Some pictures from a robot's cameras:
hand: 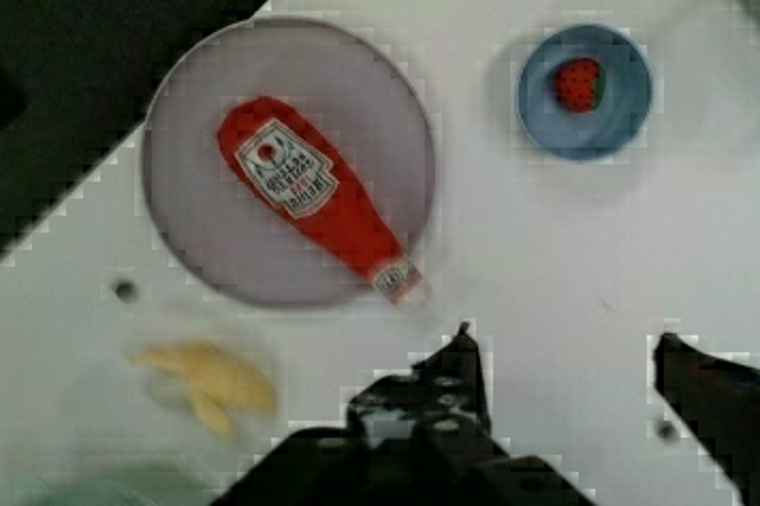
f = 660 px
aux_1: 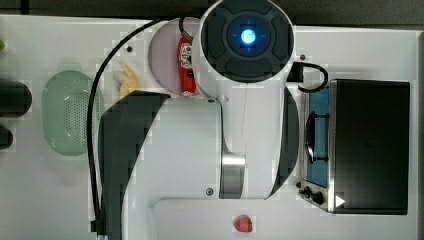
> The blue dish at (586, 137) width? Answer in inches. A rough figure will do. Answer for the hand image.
4 inches
